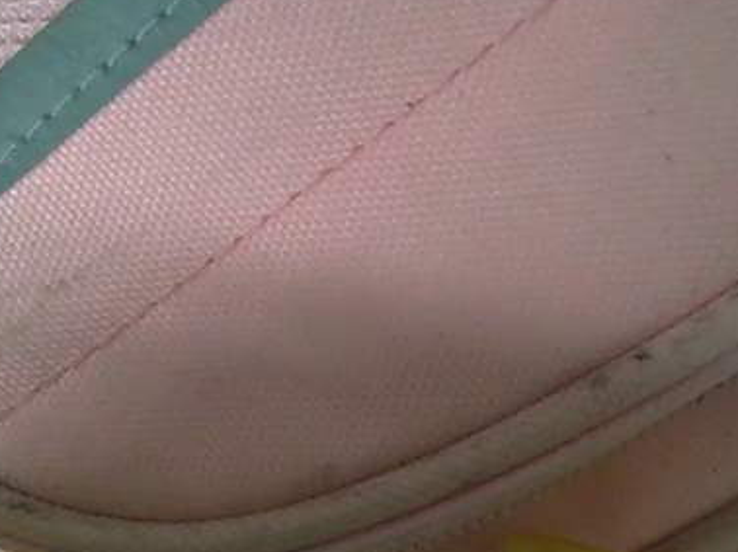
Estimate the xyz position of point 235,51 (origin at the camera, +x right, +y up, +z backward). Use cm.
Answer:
(-1.3, 2.1, -7.2)

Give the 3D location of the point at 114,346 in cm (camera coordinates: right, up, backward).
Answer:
(-2.7, -0.7, -7.7)

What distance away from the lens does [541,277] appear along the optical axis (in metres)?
0.08

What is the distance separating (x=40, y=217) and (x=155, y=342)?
0.67 inches

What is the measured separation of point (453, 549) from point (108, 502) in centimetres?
4.4

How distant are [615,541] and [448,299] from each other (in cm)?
4.5

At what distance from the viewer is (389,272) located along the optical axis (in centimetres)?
7.9

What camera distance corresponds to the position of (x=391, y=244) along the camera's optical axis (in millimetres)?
78

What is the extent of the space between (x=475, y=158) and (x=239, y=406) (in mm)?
35

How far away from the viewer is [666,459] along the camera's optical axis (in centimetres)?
9.8

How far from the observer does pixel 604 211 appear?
8.0cm

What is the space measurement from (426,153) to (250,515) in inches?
1.67

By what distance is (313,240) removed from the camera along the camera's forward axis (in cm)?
7.7

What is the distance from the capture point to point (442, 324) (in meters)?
0.08

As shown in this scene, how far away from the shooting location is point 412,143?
0.251ft

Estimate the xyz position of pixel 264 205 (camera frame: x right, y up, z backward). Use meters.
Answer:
(-0.011, 0.007, -0.076)

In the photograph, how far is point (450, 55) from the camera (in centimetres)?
7.5

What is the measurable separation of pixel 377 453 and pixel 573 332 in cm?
2.4
